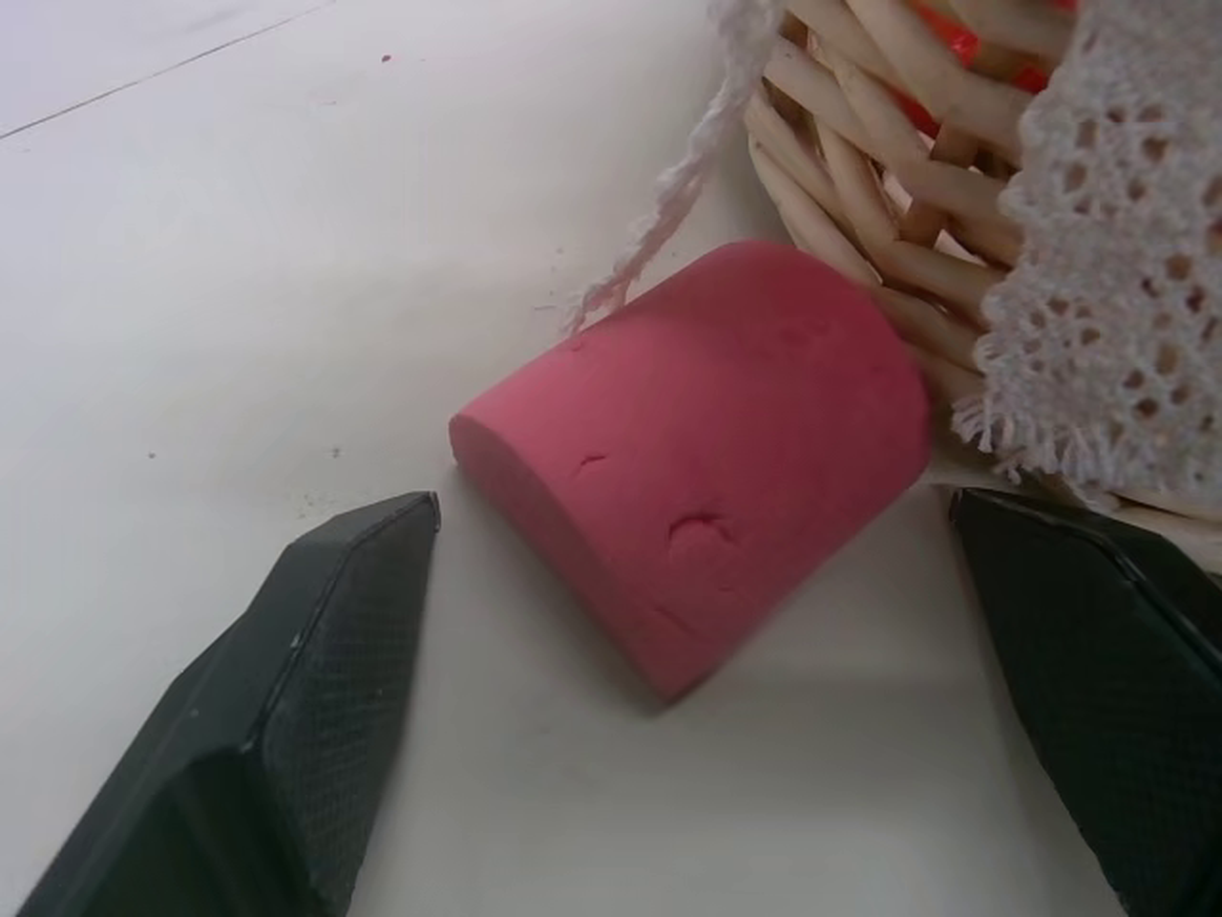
How wide is the pink block @ (707, 461), so I know how far to open the claw? Answer in a sentence.
Answer:
The width of the pink block @ (707, 461) is 5.1cm.
What's the camera's distance to the pink block @ (707, 461)? Answer in a sentence.
Answer:
The distance between the lens and the pink block @ (707, 461) is 8.2cm.
